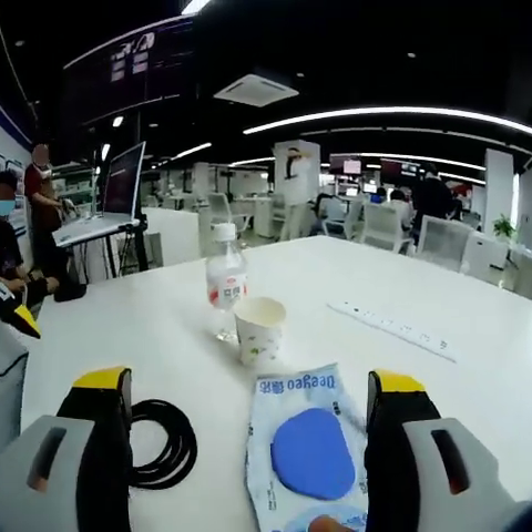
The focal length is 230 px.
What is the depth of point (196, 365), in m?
0.303
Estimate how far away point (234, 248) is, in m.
0.326
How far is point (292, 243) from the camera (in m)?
0.967
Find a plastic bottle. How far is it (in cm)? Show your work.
Location: (226, 266)
Edge pixels: (206, 282), (246, 282)
Apparent size = 246 - 206 = 40 px
True size ~ 5.7 cm
Distance = focal length * true size / apparent size = 230 * 5.7 / 40 = 32.8 cm
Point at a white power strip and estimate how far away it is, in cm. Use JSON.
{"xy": [398, 329], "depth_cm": 35.7}
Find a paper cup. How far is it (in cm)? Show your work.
Location: (261, 316)
Edge pixels: (237, 333), (281, 326)
Apparent size = sqrt((281 - 237)**2 + (333 - 326)**2) = 45 px
True size ~ 5.5 cm
Distance = focal length * true size / apparent size = 230 * 5.5 / 45 = 28.1 cm
